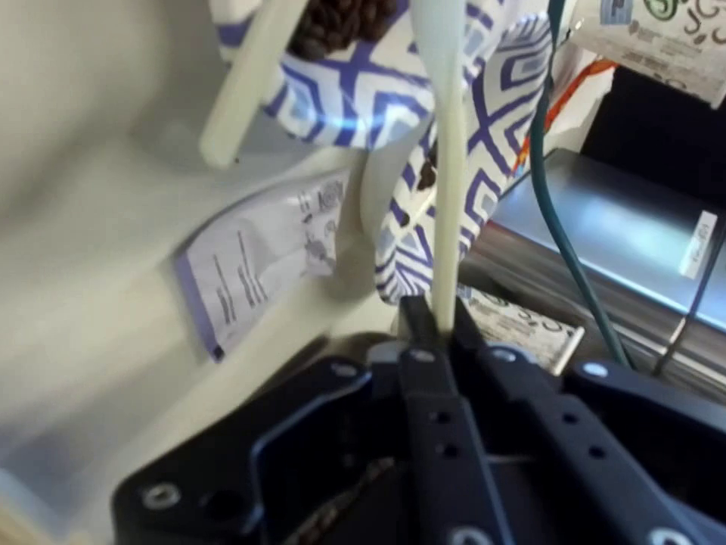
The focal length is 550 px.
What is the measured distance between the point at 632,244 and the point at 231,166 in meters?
0.398

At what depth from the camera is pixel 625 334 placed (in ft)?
1.379

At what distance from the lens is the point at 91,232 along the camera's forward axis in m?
0.145

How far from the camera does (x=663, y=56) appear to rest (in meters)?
0.392

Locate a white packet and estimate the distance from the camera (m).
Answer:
(263, 246), 0.206 m

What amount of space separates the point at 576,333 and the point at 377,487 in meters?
0.322

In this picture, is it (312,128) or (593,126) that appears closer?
(312,128)

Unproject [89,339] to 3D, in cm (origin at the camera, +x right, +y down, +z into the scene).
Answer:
(-8.2, 2.0, 16.2)

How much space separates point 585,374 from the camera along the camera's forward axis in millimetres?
122

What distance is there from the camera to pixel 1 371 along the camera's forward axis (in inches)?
5.55

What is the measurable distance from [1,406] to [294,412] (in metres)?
0.097

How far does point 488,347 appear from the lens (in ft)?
0.440

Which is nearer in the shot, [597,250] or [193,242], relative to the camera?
[193,242]

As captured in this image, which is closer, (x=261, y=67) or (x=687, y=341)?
(x=261, y=67)

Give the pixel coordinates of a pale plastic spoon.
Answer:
[448,162]

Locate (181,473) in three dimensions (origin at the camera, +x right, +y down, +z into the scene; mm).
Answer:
(-29, 32, 88)

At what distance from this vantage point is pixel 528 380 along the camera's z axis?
118 mm

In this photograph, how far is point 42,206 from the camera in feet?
0.422

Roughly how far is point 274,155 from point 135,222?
0.058 meters
